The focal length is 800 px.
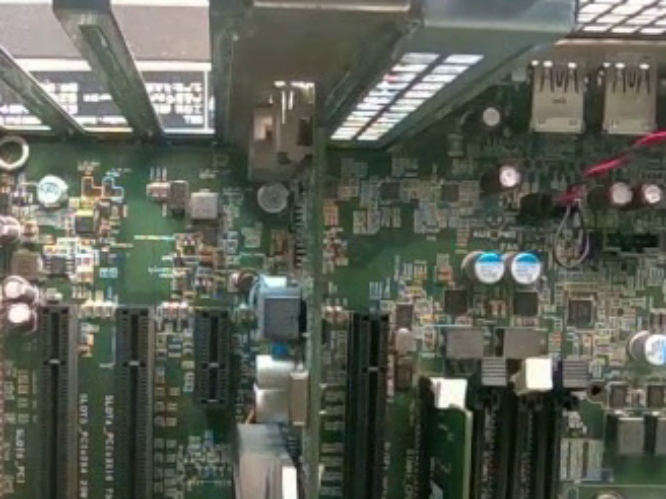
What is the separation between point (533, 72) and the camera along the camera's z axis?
207 mm

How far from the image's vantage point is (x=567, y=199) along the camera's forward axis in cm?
21.6

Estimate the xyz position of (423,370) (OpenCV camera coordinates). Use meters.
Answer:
(0.024, 0.032, 0.217)

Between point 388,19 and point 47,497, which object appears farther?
point 47,497

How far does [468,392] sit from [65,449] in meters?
0.106

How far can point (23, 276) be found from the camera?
0.202 meters

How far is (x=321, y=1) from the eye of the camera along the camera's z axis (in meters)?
0.106

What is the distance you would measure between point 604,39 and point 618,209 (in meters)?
0.050

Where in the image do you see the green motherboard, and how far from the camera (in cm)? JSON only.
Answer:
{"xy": [427, 258], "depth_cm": 21.8}

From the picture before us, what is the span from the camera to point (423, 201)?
0.218 meters

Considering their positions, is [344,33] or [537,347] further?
[537,347]

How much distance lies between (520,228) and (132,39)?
115mm

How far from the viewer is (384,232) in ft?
0.712

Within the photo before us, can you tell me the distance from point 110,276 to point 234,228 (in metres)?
0.035

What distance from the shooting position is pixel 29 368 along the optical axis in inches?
7.97

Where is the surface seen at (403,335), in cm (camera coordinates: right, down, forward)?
(1.8, 2.3, 21.7)

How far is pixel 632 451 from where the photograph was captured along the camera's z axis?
222 mm

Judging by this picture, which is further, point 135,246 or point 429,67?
point 135,246
